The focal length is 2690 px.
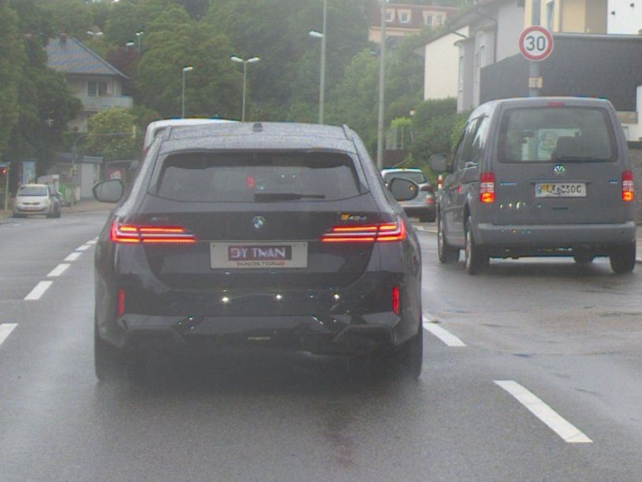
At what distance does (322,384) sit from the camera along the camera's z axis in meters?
14.4

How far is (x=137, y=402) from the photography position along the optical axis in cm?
1441

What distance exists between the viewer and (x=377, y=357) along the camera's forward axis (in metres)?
14.4

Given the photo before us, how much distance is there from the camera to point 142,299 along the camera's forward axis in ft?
47.5

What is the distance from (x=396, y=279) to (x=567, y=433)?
1568mm

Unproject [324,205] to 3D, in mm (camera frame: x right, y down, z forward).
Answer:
(15, -186, 14340)

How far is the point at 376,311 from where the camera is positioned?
47.1 ft

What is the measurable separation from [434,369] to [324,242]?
92 cm

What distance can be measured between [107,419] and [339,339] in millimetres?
1294

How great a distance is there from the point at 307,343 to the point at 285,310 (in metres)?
0.21

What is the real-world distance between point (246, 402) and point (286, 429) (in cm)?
26

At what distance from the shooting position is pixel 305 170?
1430 cm

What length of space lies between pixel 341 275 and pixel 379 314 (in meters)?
0.30

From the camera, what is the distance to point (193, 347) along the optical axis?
14.4 meters

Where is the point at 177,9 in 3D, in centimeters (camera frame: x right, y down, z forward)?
(-77, -122, 1433)

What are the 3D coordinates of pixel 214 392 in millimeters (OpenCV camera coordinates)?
(-568, 803, 14426)

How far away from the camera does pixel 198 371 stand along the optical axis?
14333mm

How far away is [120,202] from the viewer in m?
17.2
